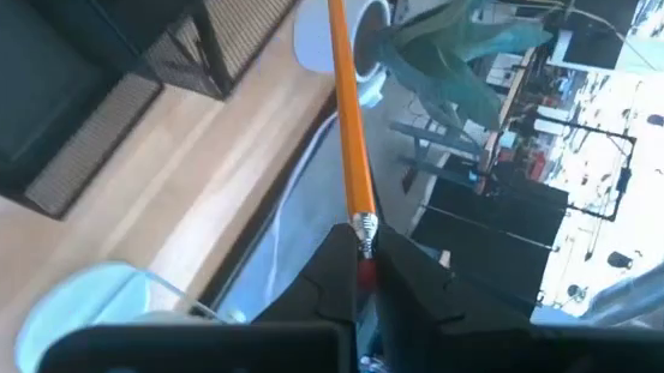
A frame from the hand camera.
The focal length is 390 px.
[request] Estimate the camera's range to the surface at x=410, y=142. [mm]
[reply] approx. 3866 mm
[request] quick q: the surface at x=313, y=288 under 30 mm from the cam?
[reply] no
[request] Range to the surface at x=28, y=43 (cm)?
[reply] approx. 21.1 cm
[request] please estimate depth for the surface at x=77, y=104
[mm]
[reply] approx. 245 mm
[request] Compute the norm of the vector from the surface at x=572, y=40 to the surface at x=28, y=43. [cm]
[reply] approx. 412.2 cm
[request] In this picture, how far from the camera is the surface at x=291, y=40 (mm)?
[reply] approx. 424 mm
